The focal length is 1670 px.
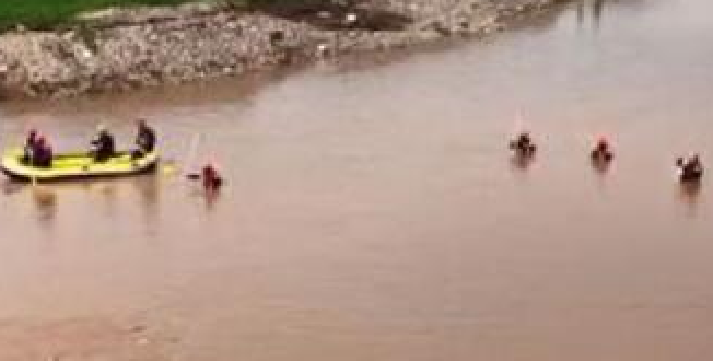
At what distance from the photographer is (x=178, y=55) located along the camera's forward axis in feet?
188

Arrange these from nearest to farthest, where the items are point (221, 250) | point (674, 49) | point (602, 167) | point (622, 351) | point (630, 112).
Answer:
point (622, 351) → point (221, 250) → point (602, 167) → point (630, 112) → point (674, 49)

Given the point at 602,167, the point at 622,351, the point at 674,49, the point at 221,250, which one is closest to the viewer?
the point at 622,351

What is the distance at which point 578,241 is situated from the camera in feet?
116

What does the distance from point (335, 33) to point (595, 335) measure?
35823 mm

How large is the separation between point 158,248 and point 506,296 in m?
8.16

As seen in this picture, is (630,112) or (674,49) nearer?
(630,112)

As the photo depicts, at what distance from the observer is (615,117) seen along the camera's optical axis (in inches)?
1939

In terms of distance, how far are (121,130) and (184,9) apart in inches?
512

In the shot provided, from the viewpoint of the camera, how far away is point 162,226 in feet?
122

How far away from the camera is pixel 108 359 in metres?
28.2

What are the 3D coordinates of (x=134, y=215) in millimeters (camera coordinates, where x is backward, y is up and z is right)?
(-38328, -804, -5096)

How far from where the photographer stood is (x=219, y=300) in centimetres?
3141

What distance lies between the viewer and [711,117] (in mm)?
48706

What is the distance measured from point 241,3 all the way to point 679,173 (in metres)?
26.2

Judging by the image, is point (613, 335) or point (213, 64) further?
point (213, 64)

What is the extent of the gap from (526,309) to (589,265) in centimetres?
340

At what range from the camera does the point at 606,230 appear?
36.3 metres

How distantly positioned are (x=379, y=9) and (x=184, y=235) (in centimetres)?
3178

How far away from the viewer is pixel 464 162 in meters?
43.0

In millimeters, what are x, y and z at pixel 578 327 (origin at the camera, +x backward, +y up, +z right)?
(-29302, -2572, 3896)

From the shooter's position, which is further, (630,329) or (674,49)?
(674,49)

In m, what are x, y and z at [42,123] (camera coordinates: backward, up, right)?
(-49.58, 1.68, -9.31)
